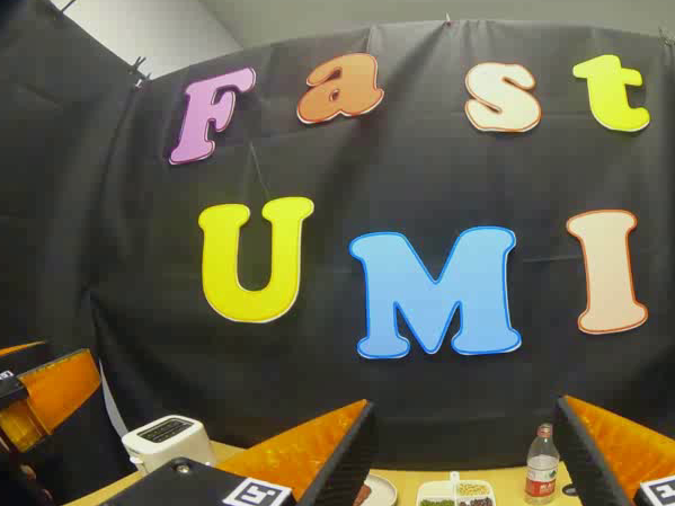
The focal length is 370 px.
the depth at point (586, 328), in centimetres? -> 59.3 centimetres.
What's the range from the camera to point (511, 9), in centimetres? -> 143.3 centimetres.
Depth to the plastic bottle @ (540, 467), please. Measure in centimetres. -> 46.7 centimetres.
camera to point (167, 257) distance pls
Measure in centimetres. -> 91.1 centimetres.
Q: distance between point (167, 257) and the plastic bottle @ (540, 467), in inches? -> 39.9 inches.
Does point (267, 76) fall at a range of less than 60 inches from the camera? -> Yes.
